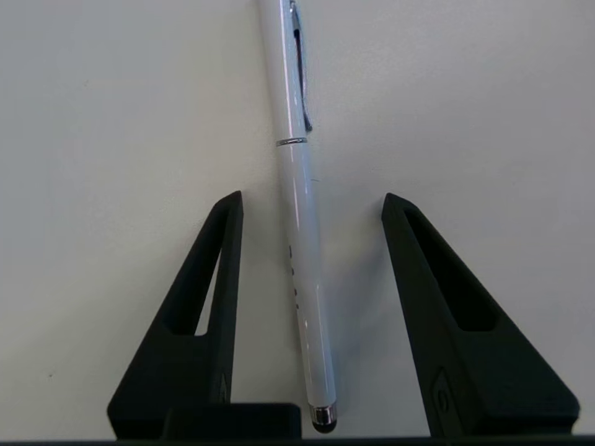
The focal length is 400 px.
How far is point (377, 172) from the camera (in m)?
0.148
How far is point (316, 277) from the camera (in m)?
0.149
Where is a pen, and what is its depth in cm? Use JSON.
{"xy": [282, 31], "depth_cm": 13.7}
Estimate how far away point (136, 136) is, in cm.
14.7
